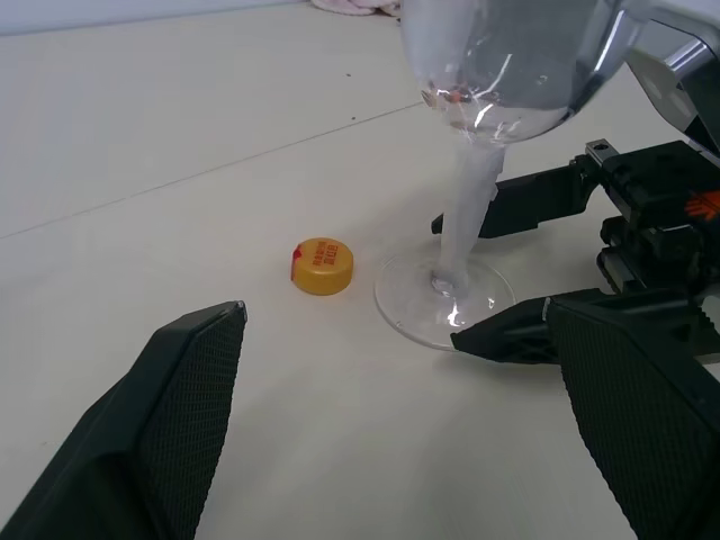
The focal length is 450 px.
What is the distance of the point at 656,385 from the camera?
67 millimetres

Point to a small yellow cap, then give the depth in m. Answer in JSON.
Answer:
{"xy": [323, 267], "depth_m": 0.207}

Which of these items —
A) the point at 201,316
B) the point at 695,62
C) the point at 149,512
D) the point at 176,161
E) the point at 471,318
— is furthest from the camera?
the point at 176,161

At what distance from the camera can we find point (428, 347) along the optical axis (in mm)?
196

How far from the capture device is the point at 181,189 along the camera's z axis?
0.889ft

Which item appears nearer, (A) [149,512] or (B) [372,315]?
(A) [149,512]

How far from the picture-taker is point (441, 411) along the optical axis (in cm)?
17.0

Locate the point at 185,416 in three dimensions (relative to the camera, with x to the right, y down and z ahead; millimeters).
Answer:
(-27, 23, 69)

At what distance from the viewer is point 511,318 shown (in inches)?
5.89

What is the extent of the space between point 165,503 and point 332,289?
152mm

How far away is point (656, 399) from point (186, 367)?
0.241ft

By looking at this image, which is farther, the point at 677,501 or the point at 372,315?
the point at 372,315

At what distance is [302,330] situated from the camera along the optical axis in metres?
0.198

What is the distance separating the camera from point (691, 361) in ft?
0.223

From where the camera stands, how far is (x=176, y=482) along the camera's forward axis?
66 millimetres

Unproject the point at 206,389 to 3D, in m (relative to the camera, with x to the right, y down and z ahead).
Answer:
(-0.027, 0.021, 0.078)

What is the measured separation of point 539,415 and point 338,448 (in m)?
0.078

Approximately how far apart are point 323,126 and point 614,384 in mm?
310
